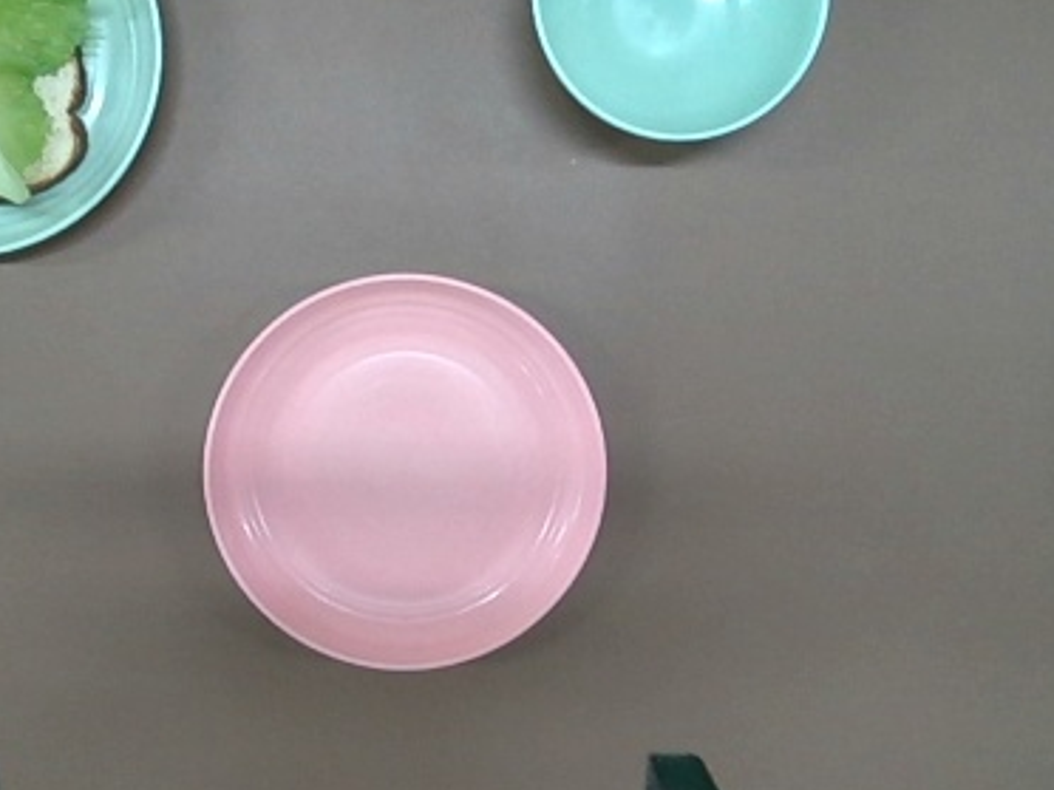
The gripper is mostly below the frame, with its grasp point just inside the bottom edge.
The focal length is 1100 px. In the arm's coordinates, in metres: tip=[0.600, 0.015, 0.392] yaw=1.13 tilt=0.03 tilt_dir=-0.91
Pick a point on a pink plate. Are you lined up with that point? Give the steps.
Pink plate: at (406, 445)
Where the gripper would land: (385, 398)
Gap right in the image ≈ 0.011 m
Gap up in the image ≈ -0.025 m
Image right, in the arm's axes = (cos(yaw), sin(yaw)) = (cos(1.13), sin(1.13)) = (0.427, 0.904)
Image up, in the arm's axes = (-sin(yaw), cos(yaw)) = (-0.904, 0.427)
Move = gap right · image right + gap up · image up = 0.011 · (0.427, 0.904) + (-0.025) · (-0.904, 0.427) = (0.027, -0.001) m
Goal = tip + move = (0.600, 0.015) + (0.027, -0.001) = (0.627, 0.014) m
Distance to move = √(0.027² + (-0.001)²) = 0.027 m
Lined up (within 0.02 m)? 0.027 ≥ 0.02, so no
